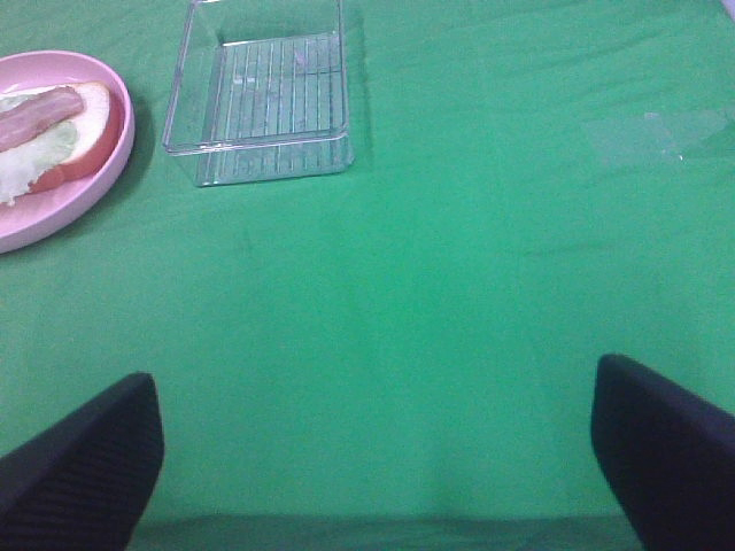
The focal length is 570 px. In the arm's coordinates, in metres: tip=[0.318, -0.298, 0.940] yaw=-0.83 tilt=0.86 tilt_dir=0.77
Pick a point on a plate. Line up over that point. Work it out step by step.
Plate: at (37, 215)
Where the gripper would land: (371, 503)
Gap right in the picture ≈ -0.243 m
Gap up in the picture ≈ 0.199 m
Picture right, in the arm's axes = (cos(yaw), sin(yaw)) = (cos(-0.83), sin(-0.83)) = (0.675, -0.738)
Picture up, in the arm's axes = (-sin(yaw), cos(yaw)) = (0.738, 0.675)
Move = gap right × picture right + gap up × picture up = -0.243 × (0.675, -0.738) + 0.199 × (0.738, 0.675) = (-0.017, 0.314) m
New position = tip + move = (0.318, -0.298) + (-0.017, 0.314) = (0.301, 0.016) m
Length of the move = √((-0.017)² + 0.314²) = 0.314 m
Lined up to begin with (within 0.02 m)? 0.314 ≥ 0.02, so no
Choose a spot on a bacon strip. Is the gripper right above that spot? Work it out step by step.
Bacon strip: at (31, 117)
Where the gripper would land: (371, 503)
Gap right in the picture ≈ -0.259 m
Gap up in the picture ≈ 0.276 m
Picture right, in the arm's axes = (cos(yaw), sin(yaw)) = (cos(-0.83), sin(-0.83)) = (0.675, -0.738)
Picture up, in the arm's axes = (-sin(yaw), cos(yaw)) = (0.738, 0.675)
Move = gap right × picture right + gap up × picture up = -0.259 × (0.675, -0.738) + 0.276 × (0.738, 0.675) = (0.029, 0.377) m
New position = tip + move = (0.318, -0.298) + (0.029, 0.377) = (0.347, 0.079) m
Length of the move = √(0.029² + 0.377²) = 0.378 m
Lined up (within 0.02 m)? 0.378 ≥ 0.02, so no
